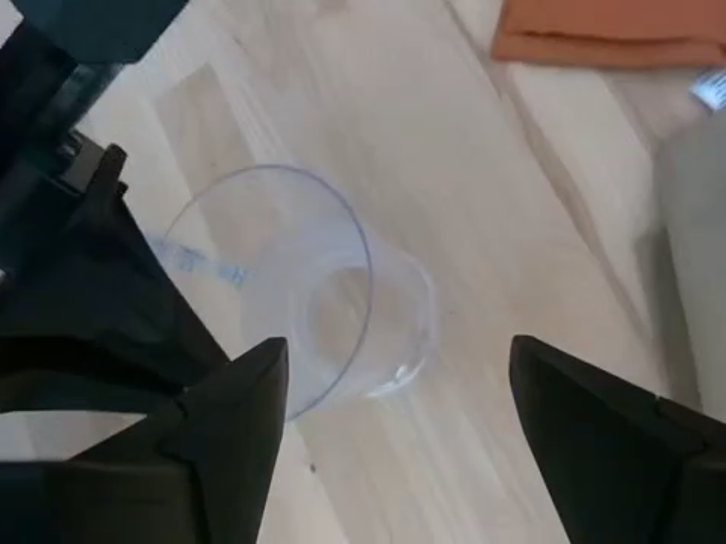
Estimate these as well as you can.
How far are the gripper fingertips from the white tag at 720,85?
0.235 meters
What's the move from fingertips to the tan cloth at 592,32, per gripper axis?
0.108 meters right, 0.088 meters up, 0.176 meters forward
